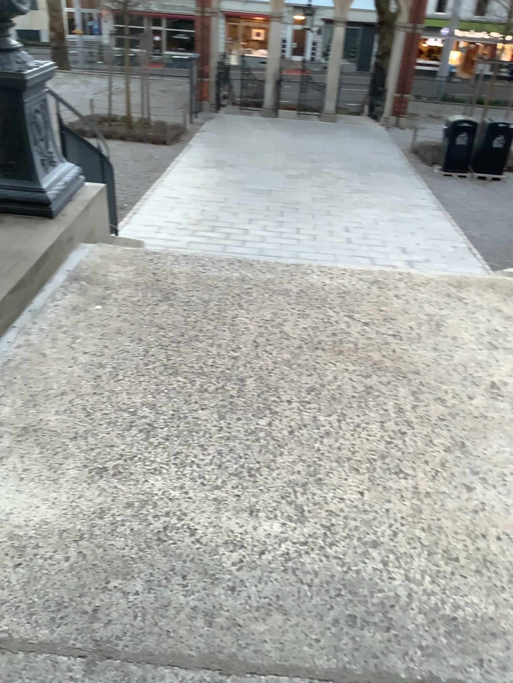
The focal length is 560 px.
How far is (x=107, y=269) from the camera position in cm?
319

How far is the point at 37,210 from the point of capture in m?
3.28

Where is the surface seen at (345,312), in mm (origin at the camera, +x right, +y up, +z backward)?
(462, 114, -2920)

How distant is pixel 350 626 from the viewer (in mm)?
1453

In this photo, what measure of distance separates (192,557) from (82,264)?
2.11 m

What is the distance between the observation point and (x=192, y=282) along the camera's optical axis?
10.2 ft

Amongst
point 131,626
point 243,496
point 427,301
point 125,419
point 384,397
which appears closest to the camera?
point 131,626

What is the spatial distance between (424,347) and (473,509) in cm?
98

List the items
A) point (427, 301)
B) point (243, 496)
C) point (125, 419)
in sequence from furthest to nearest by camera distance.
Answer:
point (427, 301), point (125, 419), point (243, 496)

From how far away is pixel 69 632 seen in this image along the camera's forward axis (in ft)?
4.58

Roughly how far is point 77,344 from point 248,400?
0.84m

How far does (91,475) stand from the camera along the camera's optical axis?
1844mm

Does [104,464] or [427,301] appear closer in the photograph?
[104,464]

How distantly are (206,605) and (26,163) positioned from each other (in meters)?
2.72

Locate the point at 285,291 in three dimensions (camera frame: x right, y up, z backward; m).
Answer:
(0.17, 0.24, -3.10)

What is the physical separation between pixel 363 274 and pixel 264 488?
1.84 m

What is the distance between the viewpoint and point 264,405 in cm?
221

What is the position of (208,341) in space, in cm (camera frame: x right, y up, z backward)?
(-22, -3, -259)

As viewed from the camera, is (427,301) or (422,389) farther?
(427,301)

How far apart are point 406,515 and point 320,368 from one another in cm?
82

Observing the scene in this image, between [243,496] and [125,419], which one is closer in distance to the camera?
[243,496]

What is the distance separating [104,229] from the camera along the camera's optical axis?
388 cm

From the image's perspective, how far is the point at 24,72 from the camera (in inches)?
123
